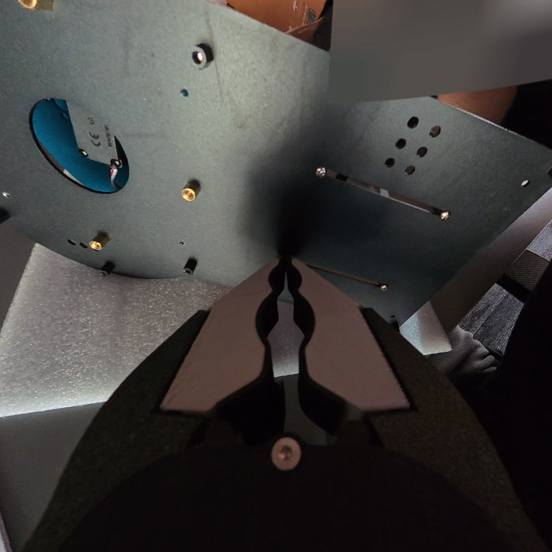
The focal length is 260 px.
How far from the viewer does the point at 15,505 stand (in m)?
0.119

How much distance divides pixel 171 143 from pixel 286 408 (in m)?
0.151

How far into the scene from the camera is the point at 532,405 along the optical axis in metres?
0.191

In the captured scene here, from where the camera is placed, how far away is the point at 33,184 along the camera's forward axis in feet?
0.445

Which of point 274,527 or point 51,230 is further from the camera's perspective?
point 51,230

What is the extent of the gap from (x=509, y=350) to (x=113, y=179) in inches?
12.78

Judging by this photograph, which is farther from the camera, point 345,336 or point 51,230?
point 51,230

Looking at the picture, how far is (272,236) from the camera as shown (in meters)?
0.143

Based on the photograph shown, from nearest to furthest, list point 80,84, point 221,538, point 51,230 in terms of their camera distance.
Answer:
point 221,538
point 80,84
point 51,230

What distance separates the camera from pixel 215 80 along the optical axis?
0.311ft

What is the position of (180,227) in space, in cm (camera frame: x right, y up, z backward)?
(-5.0, 2.6, -14.5)

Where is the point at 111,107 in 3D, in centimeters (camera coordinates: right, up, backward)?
(-6.3, 6.6, -10.9)

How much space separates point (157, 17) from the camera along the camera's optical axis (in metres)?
0.088

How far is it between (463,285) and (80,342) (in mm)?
302

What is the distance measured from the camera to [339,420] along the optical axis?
6.7cm

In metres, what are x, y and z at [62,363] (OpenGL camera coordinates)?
(-0.117, -0.049, -0.150)

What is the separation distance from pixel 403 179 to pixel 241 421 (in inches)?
4.50

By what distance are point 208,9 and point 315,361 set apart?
11.2cm

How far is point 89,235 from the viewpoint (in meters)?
0.157

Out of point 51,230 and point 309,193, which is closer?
point 309,193

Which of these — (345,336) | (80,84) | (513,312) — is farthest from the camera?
(513,312)

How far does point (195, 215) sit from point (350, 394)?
0.112 meters

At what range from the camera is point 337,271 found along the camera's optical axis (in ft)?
0.511
